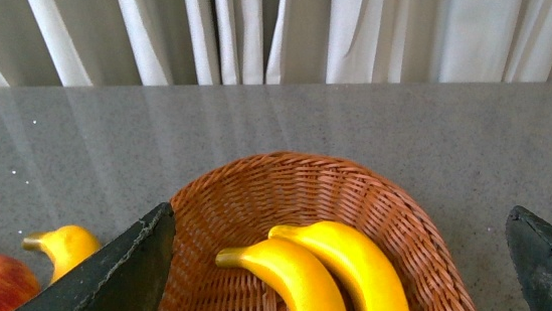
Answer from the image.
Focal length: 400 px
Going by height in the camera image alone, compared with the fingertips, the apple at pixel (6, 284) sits lower.
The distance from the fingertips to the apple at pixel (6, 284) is 30.4 cm.
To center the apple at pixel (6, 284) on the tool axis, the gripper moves 22.5 cm to the left and 17.1 cm down.
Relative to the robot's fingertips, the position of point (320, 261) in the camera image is lower.
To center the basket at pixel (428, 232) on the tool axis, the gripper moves 8.6 cm to the right and 15.9 cm down.
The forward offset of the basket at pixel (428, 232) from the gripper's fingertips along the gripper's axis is 15.4 cm.
